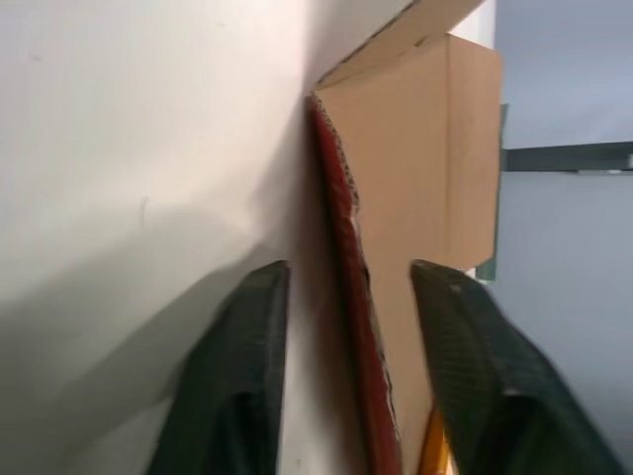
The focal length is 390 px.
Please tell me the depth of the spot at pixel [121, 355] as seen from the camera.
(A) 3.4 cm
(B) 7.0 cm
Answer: B
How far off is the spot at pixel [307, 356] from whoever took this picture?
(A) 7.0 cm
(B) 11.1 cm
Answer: B
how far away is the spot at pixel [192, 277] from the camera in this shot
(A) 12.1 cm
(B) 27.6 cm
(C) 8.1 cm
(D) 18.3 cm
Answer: C
